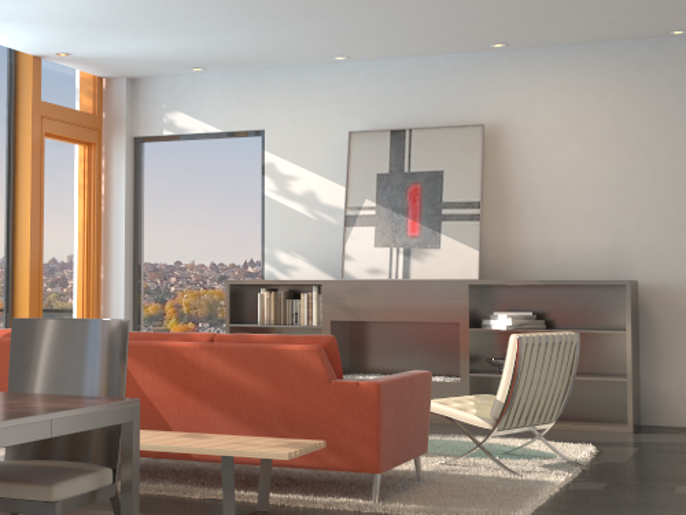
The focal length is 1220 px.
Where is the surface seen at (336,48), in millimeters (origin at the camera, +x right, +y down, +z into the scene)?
(-56, -1793, 10464)

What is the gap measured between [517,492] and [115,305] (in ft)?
19.8

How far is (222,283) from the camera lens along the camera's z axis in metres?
11.5

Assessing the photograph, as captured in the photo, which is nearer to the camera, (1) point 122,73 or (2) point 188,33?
(2) point 188,33

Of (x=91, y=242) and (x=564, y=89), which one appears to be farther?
(x=91, y=242)

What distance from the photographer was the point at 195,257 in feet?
38.1

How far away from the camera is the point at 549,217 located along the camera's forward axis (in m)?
10.5

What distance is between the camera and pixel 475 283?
9.99m

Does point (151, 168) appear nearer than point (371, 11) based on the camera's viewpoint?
No

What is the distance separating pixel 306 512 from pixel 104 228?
634cm

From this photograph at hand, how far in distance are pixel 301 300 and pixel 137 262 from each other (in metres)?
2.10

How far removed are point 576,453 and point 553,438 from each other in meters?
1.08

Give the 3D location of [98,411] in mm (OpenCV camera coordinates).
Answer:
(-757, 477, 3726)

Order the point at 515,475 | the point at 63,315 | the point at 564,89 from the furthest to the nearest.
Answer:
the point at 63,315 > the point at 564,89 > the point at 515,475

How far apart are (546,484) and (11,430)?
407 centimetres

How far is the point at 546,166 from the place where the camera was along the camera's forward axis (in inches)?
414

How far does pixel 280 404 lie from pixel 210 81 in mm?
6043

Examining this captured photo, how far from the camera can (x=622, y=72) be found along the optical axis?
33.9 feet

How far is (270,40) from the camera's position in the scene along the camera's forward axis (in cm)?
1007

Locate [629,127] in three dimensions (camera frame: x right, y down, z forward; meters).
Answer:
(2.33, -1.08, 10.31)

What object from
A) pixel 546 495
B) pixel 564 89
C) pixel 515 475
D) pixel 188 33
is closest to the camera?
pixel 546 495

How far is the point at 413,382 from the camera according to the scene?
21.2 feet

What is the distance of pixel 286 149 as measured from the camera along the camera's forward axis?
11271 millimetres
